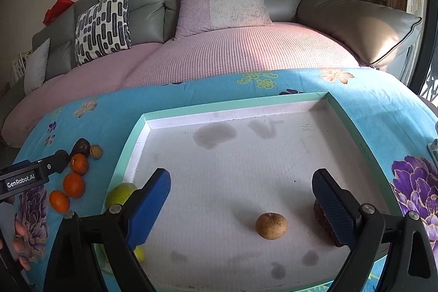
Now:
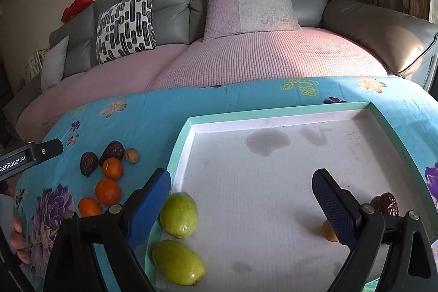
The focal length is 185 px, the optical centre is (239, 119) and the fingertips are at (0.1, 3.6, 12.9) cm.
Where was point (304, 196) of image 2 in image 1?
[244, 190]
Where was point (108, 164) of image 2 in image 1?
[75, 159]
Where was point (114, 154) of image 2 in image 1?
[80, 150]
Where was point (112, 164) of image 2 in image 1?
[78, 159]
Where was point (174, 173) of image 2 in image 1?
[125, 166]
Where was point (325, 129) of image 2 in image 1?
[276, 121]
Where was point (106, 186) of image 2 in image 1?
[71, 179]
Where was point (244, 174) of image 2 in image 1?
[187, 166]
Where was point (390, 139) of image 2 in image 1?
[348, 130]
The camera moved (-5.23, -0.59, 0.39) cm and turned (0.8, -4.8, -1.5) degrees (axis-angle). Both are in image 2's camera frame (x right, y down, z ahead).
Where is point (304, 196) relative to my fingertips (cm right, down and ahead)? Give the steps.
Same point in image 1: (244, 190)
Lens distortion: too large to triangulate
Depth ~ 17.9 cm
Right of the camera ~ 7.0 cm
Down from the camera ~ 8.4 cm
Offset = (right, down, depth) - fingertips = (7.0, 8.4, 17.9) - (0.1, 3.6, 12.9) = (6.9, 4.8, 5.0) cm
Between the fingers? no
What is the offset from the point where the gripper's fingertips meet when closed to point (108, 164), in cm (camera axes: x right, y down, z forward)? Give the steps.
Same point in image 1: (75, 159)
Lens distortion: too large to triangulate
Depth ~ 21.8 cm
Right of the camera ~ -19.4 cm
Down from the camera ~ 6.6 cm
Offset = (right, down, depth) - fingertips = (-19.4, 6.6, 21.8) - (0.1, 3.6, 12.9) = (-19.5, 3.0, 8.9) cm
Between the fingers? no
